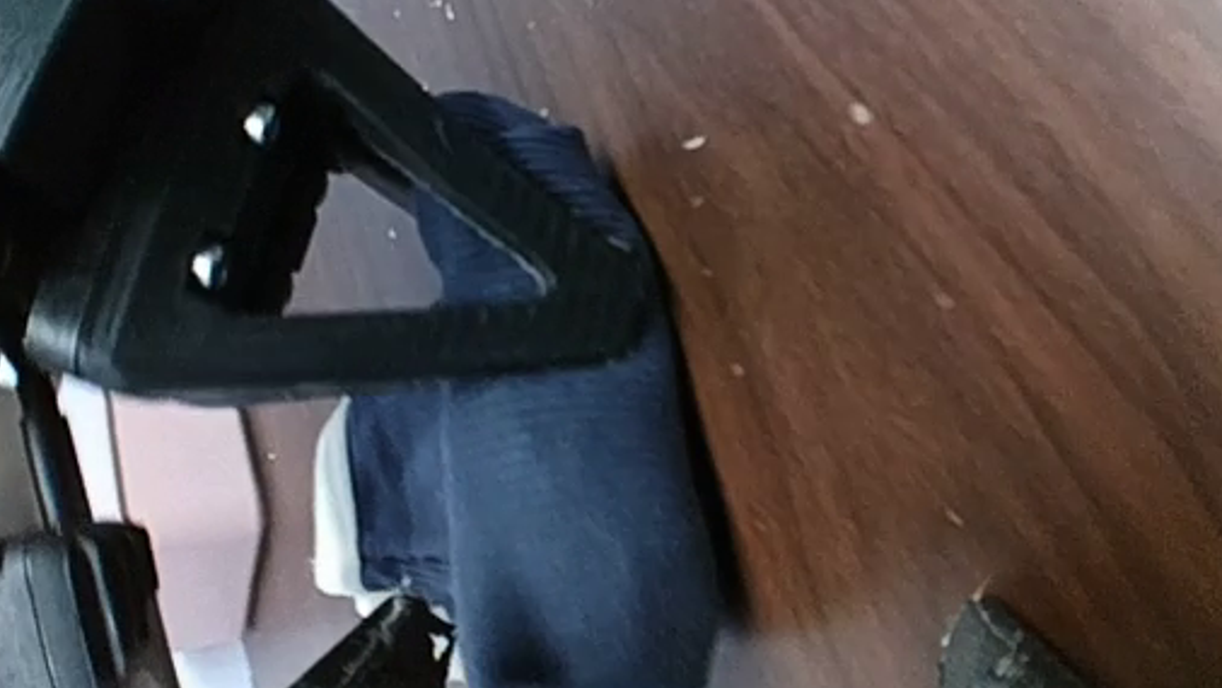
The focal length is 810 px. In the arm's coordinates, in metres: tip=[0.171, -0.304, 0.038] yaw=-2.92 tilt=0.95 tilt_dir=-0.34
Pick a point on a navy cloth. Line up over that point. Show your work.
Navy cloth: at (530, 503)
Spot straight below the gripper: (836, 588)
Error right in the image ~ -0.029 m
Error up in the image ~ 0.013 m
Image right, in the arm's axes = (cos(yaw), sin(yaw)) = (cos(-2.92), sin(-2.92)) = (-0.976, -0.220)
Image up, in the arm's axes = (-sin(yaw), cos(yaw)) = (0.220, -0.976)
Move = error right * image right + error up * image up = -0.029 * (-0.976, -0.220) + 0.013 * (0.220, -0.976) = (0.031, -0.006) m
Goal = tip + move = (0.171, -0.304) + (0.031, -0.006) = (0.202, -0.310) m
Distance to move = sqrt(0.031**2 + (-0.006)**2) = 0.032 m
Lined up to begin with (within 0.02 m)? 0.032 >= 0.02, so no
